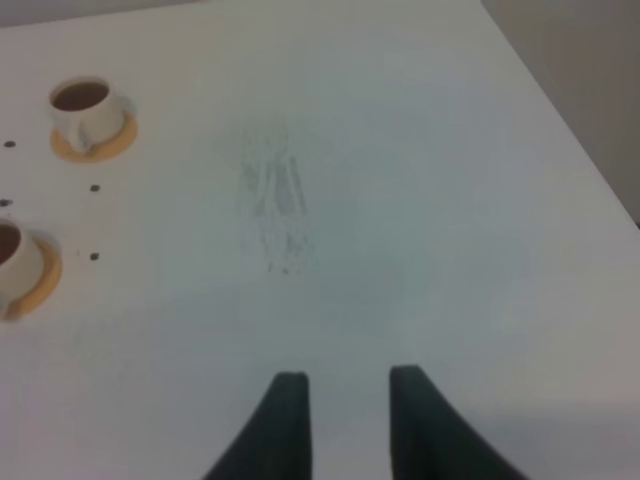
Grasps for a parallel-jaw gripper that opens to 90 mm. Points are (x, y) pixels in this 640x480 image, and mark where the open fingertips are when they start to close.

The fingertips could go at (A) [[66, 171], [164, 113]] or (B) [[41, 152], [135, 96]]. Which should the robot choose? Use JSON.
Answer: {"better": "B", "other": "slips"}

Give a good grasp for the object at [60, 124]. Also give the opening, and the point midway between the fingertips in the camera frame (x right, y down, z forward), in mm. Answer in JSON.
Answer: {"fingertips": [[42, 135], [135, 106]], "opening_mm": 73, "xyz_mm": [-177, -96, 473]}

